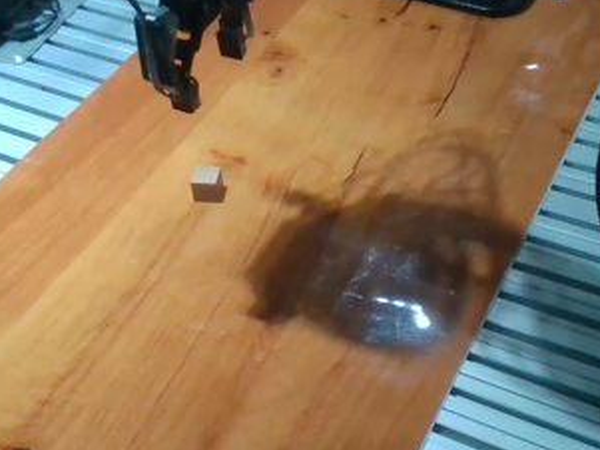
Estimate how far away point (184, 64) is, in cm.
77.8
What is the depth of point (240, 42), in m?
0.856
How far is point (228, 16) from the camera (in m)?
0.842
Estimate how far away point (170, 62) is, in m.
0.757
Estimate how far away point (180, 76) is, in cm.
77.9
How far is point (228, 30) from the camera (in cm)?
85.3
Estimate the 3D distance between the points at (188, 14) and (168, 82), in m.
0.058
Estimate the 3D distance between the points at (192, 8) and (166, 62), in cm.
5.2
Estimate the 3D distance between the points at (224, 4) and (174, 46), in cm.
6.0
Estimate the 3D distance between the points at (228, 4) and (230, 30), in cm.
5.1
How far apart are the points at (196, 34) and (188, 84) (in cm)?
4.6
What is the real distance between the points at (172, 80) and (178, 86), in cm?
2.2
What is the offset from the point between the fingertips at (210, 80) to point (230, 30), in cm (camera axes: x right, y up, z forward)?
1.8, 4.7, 0.3
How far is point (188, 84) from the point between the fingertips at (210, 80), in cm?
5.6
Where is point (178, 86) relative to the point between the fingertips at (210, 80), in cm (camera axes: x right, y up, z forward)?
-2.0, -1.7, -5.8
